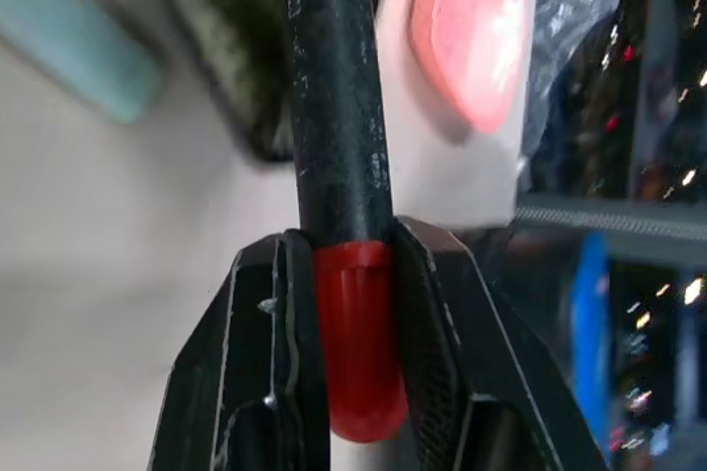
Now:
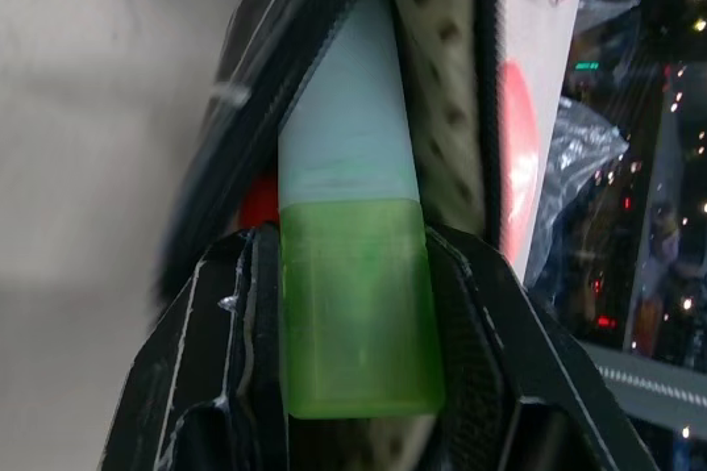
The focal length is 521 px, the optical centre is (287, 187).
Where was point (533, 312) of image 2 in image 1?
on the gripper
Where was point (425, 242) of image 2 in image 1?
on the gripper
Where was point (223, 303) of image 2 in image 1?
on the gripper
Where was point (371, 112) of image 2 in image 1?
out of view
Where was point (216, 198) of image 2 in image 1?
moved
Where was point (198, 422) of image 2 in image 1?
on the gripper
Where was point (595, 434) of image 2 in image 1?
on the gripper
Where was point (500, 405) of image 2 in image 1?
on the gripper
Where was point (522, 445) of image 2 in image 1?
on the gripper
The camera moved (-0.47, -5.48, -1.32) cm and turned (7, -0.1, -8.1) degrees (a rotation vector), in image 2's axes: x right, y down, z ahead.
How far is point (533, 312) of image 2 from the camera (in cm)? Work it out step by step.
In image 1: it moves with the camera, so can't triangulate
Depth by eye ≈ 7.0 cm
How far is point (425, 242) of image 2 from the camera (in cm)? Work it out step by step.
In image 1: it moves with the camera, so can't triangulate
Depth by eye ≈ 9.2 cm
